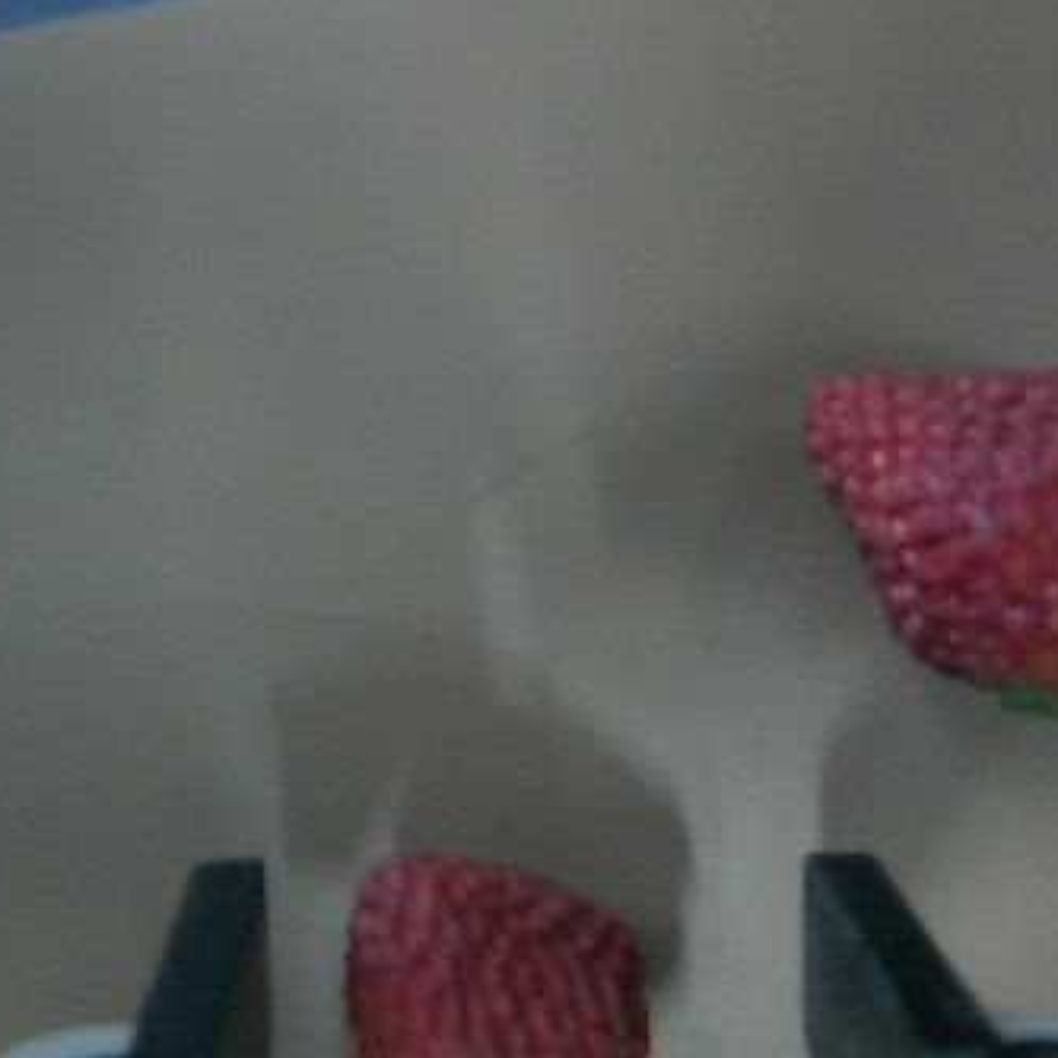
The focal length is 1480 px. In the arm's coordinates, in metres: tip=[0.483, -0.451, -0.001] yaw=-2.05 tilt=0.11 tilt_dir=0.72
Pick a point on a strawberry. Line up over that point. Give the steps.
Strawberry: at (1046, 541)
Where the gripper would land: (532, 936)
Offset right in the image ~ 0.045 m
Offset up in the image ~ 0.047 m
Image right, in the arm's axes = (cos(yaw), sin(yaw)) = (cos(-2.05), sin(-2.05)) = (-0.461, -0.887)
Image up, in the arm's axes = (-sin(yaw), cos(yaw)) = (0.887, -0.461)
Move = offset right * image right + offset up * image up = 0.045 * (-0.461, -0.887) + 0.047 * (0.887, -0.461) = (0.021, -0.062) m
Goal = tip + move = (0.483, -0.451) + (0.021, -0.062) = (0.504, -0.513) m
Distance to move = sqrt(0.021**2 + (-0.062)**2) = 0.065 m
Lined up to begin with (within 0.02 m)? 0.065 >= 0.02, so no
